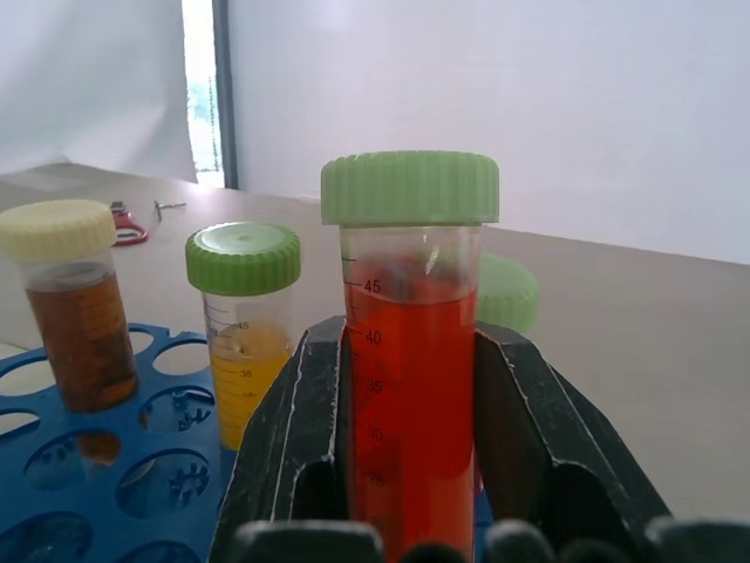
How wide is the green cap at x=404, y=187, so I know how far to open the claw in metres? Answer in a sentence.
Side to side, the width of the green cap at x=404, y=187 is about 0.011 m.
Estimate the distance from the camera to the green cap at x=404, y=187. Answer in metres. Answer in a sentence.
Along the camera's viewing axis, the green cap at x=404, y=187 is 0.074 m out.
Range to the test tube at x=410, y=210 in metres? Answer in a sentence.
The test tube at x=410, y=210 is at a depth of 0.074 m.
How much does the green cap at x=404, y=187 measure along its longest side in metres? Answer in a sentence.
The object referred to as the green cap at x=404, y=187 is roughly 0.031 m long.
